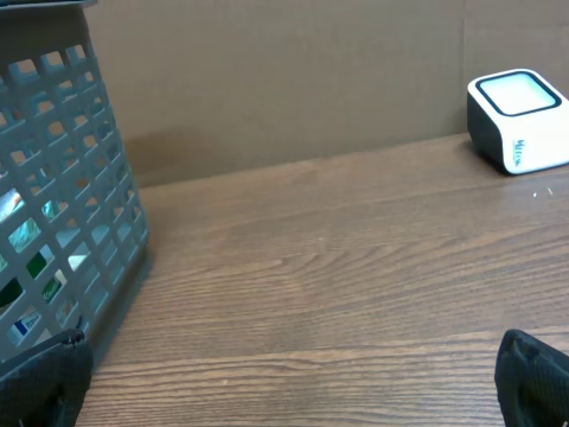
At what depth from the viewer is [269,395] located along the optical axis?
10.90 inches

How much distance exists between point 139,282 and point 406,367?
0.29m

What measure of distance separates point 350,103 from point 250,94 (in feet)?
0.51

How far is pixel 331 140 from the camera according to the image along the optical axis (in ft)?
2.04

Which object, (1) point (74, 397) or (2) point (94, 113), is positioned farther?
(2) point (94, 113)

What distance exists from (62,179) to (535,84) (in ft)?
1.70

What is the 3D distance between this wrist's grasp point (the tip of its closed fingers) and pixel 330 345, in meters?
0.22

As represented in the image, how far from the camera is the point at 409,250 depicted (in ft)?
1.24

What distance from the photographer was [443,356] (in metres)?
0.27

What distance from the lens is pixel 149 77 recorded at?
0.61m

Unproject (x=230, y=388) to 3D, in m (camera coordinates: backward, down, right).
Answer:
(-0.289, 0.132, -0.041)

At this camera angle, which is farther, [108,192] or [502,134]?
[502,134]

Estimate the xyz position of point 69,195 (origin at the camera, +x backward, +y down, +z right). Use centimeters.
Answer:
(-29.5, -1.4, -16.5)

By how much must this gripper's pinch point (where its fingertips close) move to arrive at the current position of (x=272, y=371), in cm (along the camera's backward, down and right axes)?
(-19.8, 8.7, -0.9)

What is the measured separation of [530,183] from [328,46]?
32.0 centimetres

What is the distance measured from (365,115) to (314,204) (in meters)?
0.19

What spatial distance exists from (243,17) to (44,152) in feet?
1.23

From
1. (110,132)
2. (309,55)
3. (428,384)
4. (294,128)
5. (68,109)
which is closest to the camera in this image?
(428,384)

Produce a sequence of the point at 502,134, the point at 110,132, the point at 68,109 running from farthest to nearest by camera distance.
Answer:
the point at 502,134
the point at 110,132
the point at 68,109

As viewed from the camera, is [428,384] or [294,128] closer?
[428,384]

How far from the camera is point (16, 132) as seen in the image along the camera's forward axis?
0.829 ft

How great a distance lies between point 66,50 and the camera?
1.042 feet

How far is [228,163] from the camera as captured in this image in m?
0.67

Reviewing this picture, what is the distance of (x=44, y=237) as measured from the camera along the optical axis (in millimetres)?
262

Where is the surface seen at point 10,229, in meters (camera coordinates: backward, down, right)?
(-0.233, 0.010, -0.167)

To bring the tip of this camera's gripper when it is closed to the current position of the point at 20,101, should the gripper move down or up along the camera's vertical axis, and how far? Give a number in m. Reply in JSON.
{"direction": "up", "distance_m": 0.110}

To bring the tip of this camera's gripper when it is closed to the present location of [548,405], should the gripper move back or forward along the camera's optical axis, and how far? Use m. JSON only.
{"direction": "back", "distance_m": 0.026}
